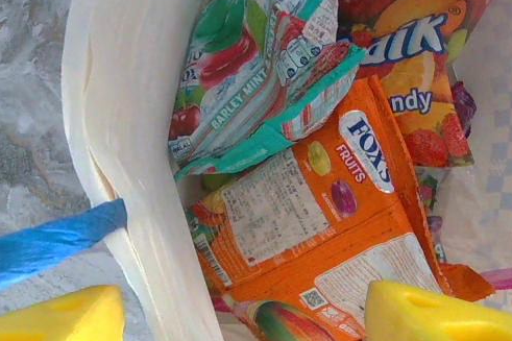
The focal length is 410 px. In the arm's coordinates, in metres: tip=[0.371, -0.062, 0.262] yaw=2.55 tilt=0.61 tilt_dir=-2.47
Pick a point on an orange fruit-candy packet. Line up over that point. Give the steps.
Orange fruit-candy packet: at (315, 214)
Where the gripper would land: (185, 240)
Error right in the image ≈ 0.060 m
Error up in the image ≈ 0.018 m
Image right, in the arm's axes = (cos(yaw), sin(yaw)) = (cos(2.55), sin(2.55)) = (-0.830, 0.558)
Image up, in the arm's axes = (-sin(yaw), cos(yaw)) = (-0.558, -0.830)
Move = error right × image right + error up × image up = 0.060 × (-0.830, 0.558) + 0.018 × (-0.558, -0.830) = (-0.060, 0.019) m
Target = tip + move = (0.371, -0.062) + (-0.060, 0.019) = (0.311, -0.043) m
Distance to move = √((-0.060)² + 0.019²) = 0.063 m
Lined up before moving (within 0.02 m)? 0.063 ≥ 0.02, so no
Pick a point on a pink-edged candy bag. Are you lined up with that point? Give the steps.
Pink-edged candy bag: at (419, 37)
Where the gripper would land: (185, 240)
Error right in the image ≈ 0.109 m
Error up in the image ≈ 0.107 m
Image right, in the arm's axes = (cos(yaw), sin(yaw)) = (cos(2.55), sin(2.55)) = (-0.830, 0.558)
Image up, in the arm's axes = (-sin(yaw), cos(yaw)) = (-0.558, -0.830)
Move = error right × image right + error up × image up = 0.109 × (-0.830, 0.558) + 0.107 × (-0.558, -0.830) = (-0.150, -0.028) m
Target = tip + move = (0.371, -0.062) + (-0.150, -0.028) = (0.221, -0.090) m
Distance to move = √((-0.150)² + (-0.028)²) = 0.153 m
Lined up (within 0.02 m)? 0.153 ≥ 0.02, so no
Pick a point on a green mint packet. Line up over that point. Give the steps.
Green mint packet: at (258, 46)
Where the gripper would land: (185, 240)
Error right in the image ≈ 0.028 m
Error up in the image ≈ 0.101 m
Image right, in the arm's axes = (cos(yaw), sin(yaw)) = (cos(2.55), sin(2.55)) = (-0.830, 0.558)
Image up, in the arm's axes = (-sin(yaw), cos(yaw)) = (-0.558, -0.830)
Move = error right × image right + error up × image up = 0.028 × (-0.830, 0.558) + 0.101 × (-0.558, -0.830) = (-0.080, -0.068) m
Target = tip + move = (0.371, -0.062) + (-0.080, -0.068) = (0.291, -0.130) m
Distance to move = √((-0.080)² + (-0.068)²) = 0.105 m
Lined up before moving (within 0.02 m)? 0.105 ≥ 0.02, so no
